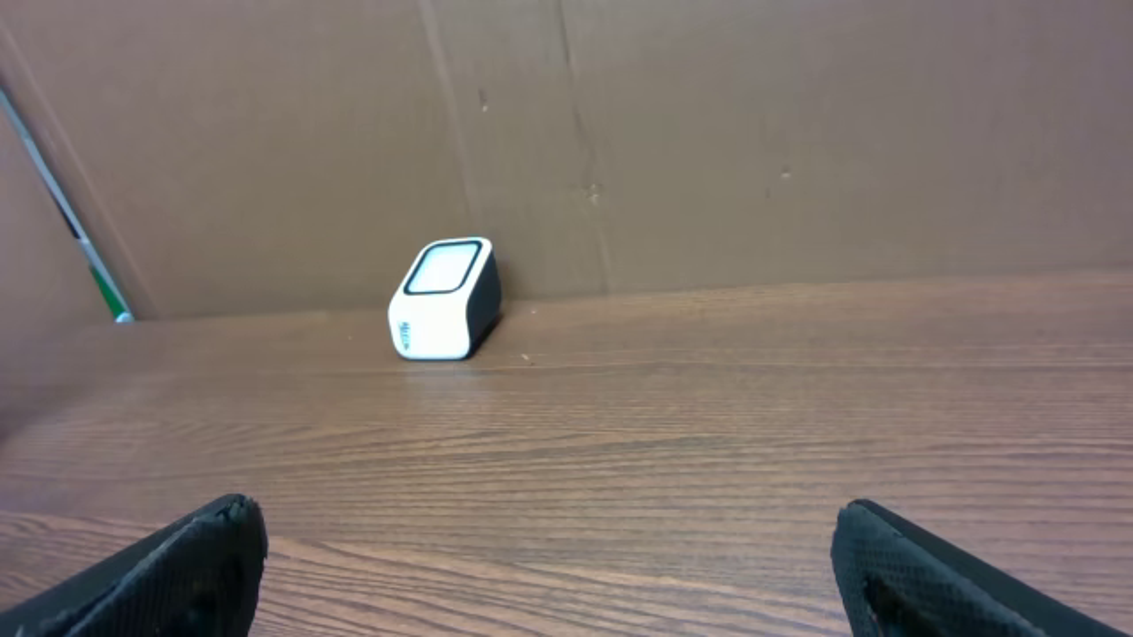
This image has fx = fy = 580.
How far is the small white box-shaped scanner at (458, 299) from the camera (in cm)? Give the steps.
Real size ≈ 11.1 cm
Endpoints: (393, 299), (500, 299)
Size in pixels = 500 − 393 = 107 px
Distance = focal length × real size / size in pixels = 580 × 11.1 / 107 = 60.2 cm
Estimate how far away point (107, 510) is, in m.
0.451
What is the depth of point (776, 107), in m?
0.532
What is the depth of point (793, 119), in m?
0.533
